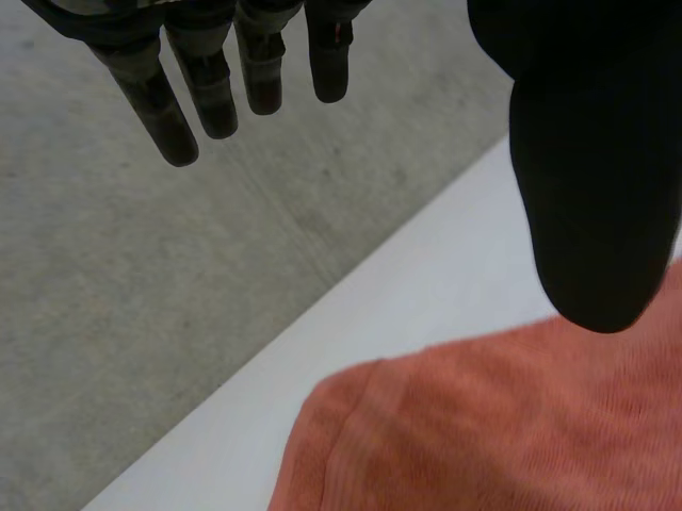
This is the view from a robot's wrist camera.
[INFO] range to the point at (243,353) (meters): 0.614
[INFO] distance camera to the point at (416,272) (meters): 0.516
[INFO] camera proximity the point at (22,372) vs the point at (222,471): point at (222,471)
[INFO] more distant of the point at (224,356) / the point at (494,318): point at (224,356)
[INFO] measured depth of the point at (207,483) (meters): 0.392
[INFO] Euclidean the point at (494,318)–the point at (207,483) (meters): 0.305
